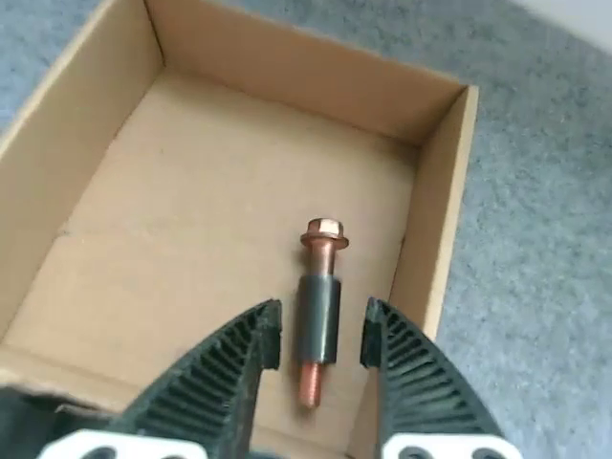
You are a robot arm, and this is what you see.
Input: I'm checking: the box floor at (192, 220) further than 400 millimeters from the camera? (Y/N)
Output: N
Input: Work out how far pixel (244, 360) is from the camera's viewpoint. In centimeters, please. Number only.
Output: 9.9
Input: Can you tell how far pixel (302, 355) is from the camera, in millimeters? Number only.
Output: 165
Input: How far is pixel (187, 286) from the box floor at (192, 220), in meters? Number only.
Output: 0.030
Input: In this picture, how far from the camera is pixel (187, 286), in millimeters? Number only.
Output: 182
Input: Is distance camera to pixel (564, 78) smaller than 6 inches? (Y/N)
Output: N
